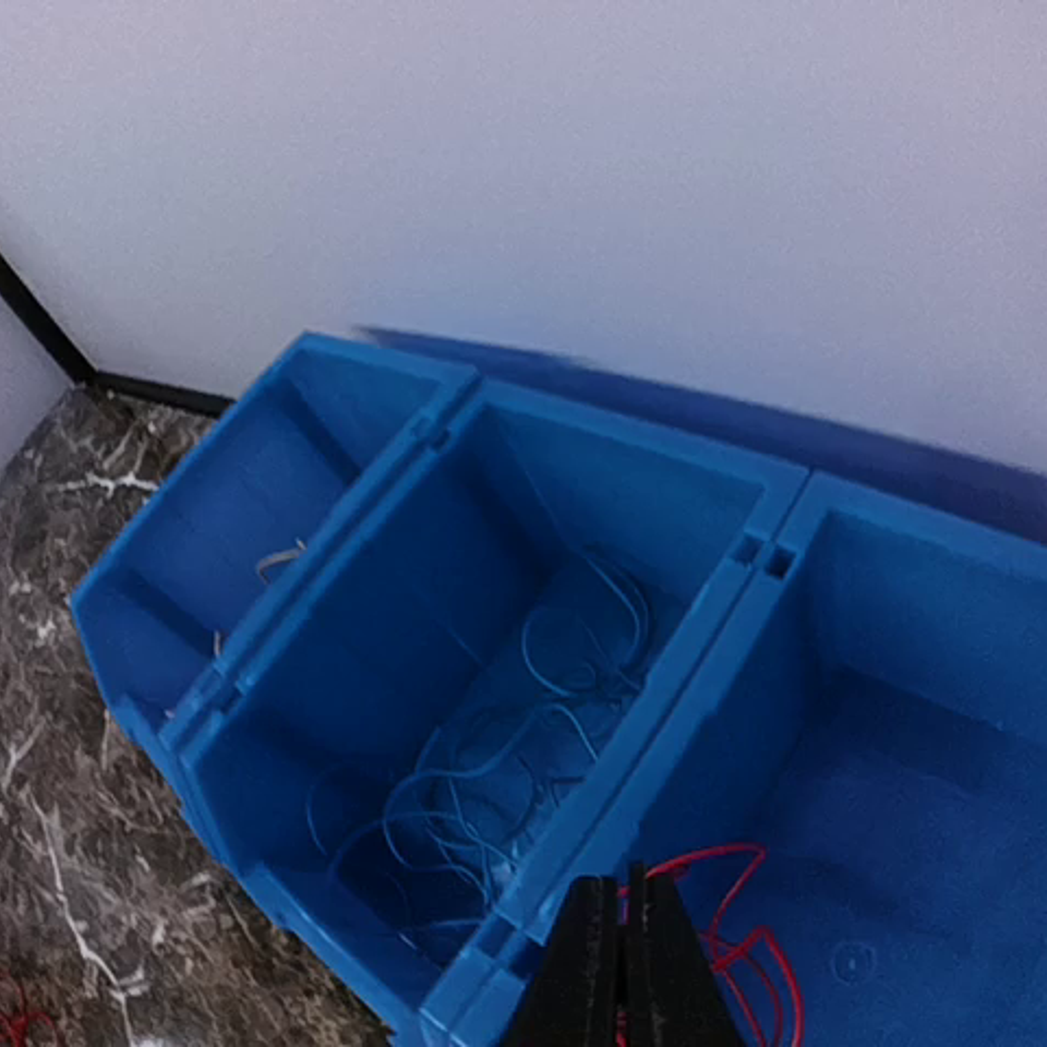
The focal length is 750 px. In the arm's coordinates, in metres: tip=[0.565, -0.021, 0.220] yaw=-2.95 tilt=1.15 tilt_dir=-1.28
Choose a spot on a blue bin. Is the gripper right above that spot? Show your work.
Blue bin: pixel (967, 729)
Where the gripper would land: (621, 905)
Error right in the picture ≈ 0.100 m
Error up in the picture ≈ 0.091 m
Picture right, in the arm's axes = (cos(yaw), sin(yaw)) = (cos(-2.95), sin(-2.95)) = (-0.982, -0.190)
Picture up, in the arm's axes = (-sin(yaw), cos(yaw)) = (0.190, -0.982)
Move = error right × picture right + error up × picture up = 0.100 × (-0.982, -0.190) + 0.091 × (0.190, -0.982) = (-0.081, -0.108) m
New position = tip + move = (0.565, -0.021) + (-0.081, -0.108) = (0.484, -0.129) m
Length of the move = √((-0.081)² + (-0.108)²) = 0.135 m
Lined up (within 0.02 m)? 0.135 ≥ 0.02, so no
